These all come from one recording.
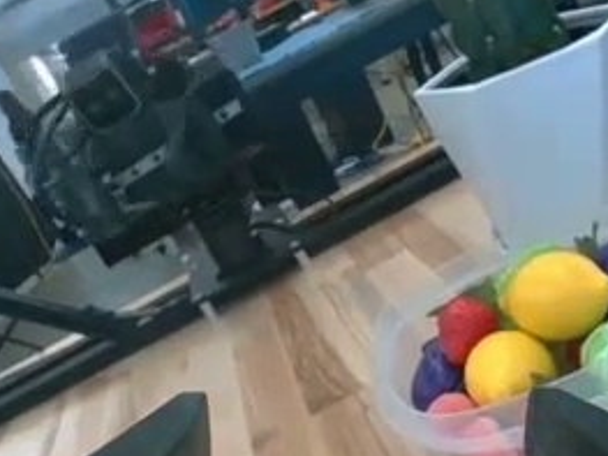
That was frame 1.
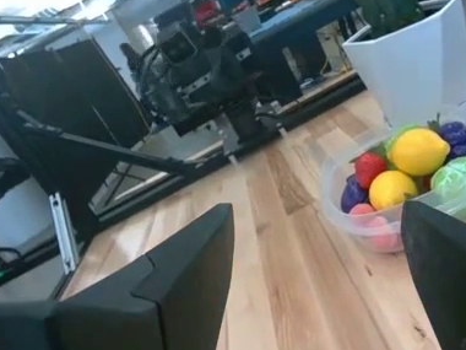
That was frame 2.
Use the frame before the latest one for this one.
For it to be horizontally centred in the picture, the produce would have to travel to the left.
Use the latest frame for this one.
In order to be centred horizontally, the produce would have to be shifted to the left.
